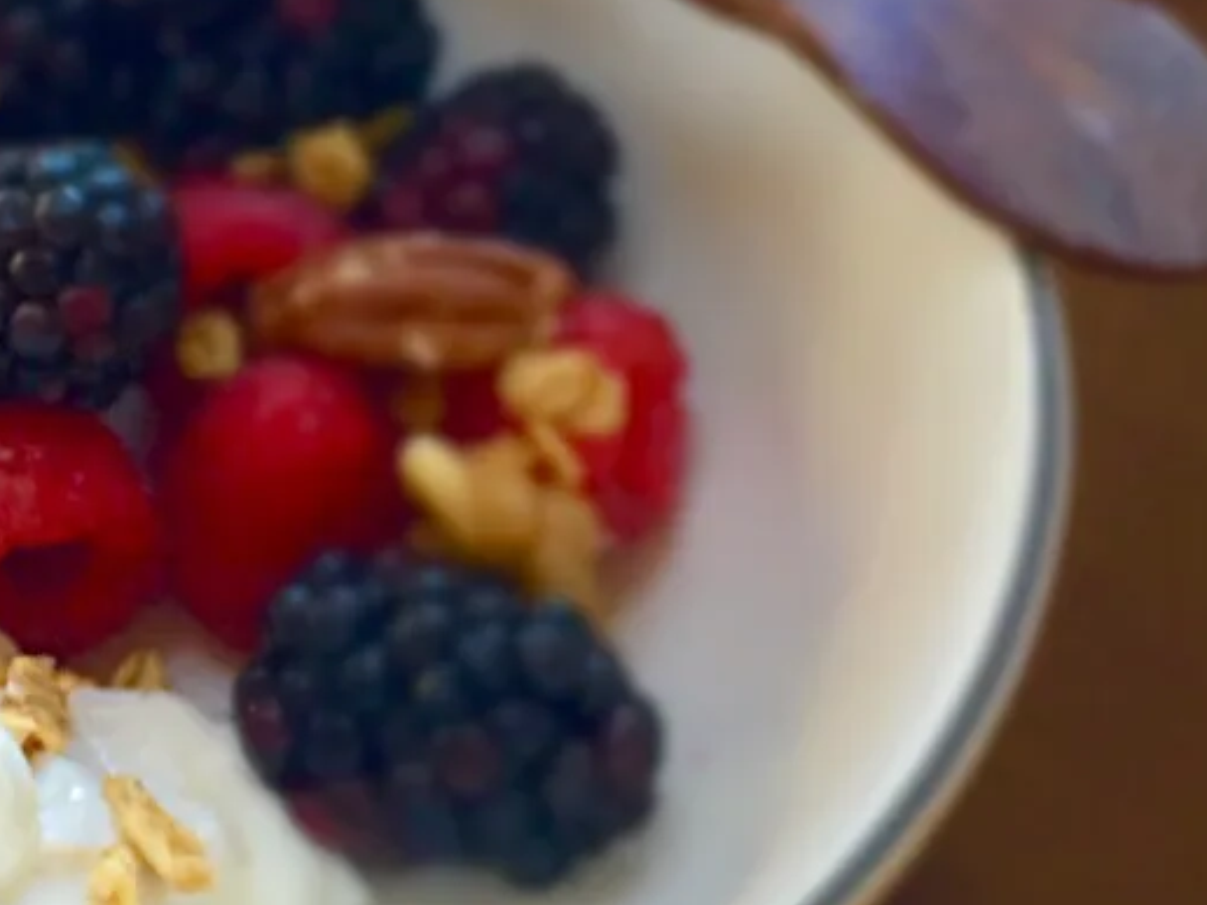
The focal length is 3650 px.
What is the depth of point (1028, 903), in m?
0.27
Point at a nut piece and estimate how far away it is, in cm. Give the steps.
Position in the image: (412, 302)
Endpoints: (251, 309), (567, 295)
Size in the image = sqrt((567 - 251)^2 + (309 - 295)^2) = 316 px
Real size: about 2.5 cm
Depth = focal length * real size / size in the image = 3650 * 2.5 / 316 = 28.9 cm
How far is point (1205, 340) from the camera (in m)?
0.30
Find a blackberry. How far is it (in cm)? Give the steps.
Position in the image: (445, 721)
Endpoints: (258, 655), (651, 791)
Size in the image = sqrt((651 - 258)^2 + (791 - 655)^2) = 416 px
Real size: about 2.9 cm
Depth = focal length * real size / size in the image = 3650 * 2.9 / 416 = 25.4 cm
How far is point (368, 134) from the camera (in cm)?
30.3
